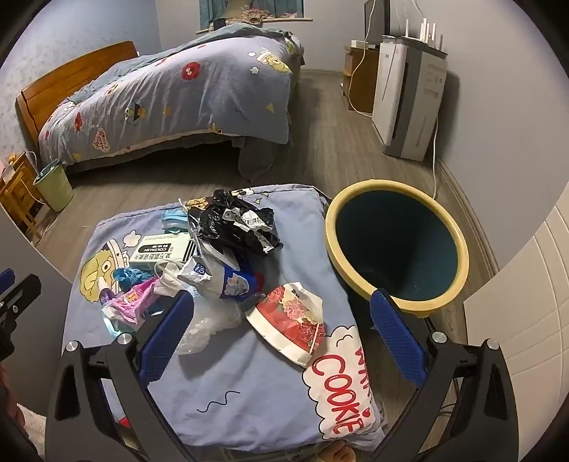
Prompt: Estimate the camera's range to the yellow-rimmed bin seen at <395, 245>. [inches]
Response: 18.0 in from the camera.

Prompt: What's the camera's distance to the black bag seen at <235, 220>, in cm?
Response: The black bag seen at <235, 220> sits about 25.6 cm away.

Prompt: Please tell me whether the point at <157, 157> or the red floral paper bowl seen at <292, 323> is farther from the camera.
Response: The point at <157, 157> is deeper.

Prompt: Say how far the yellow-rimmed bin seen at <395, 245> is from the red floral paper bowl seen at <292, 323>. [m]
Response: Estimated: 0.341 m.

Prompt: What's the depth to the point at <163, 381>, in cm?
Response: 20.7 cm from the camera.

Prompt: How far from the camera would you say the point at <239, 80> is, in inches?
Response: Roughly 22.3 in.

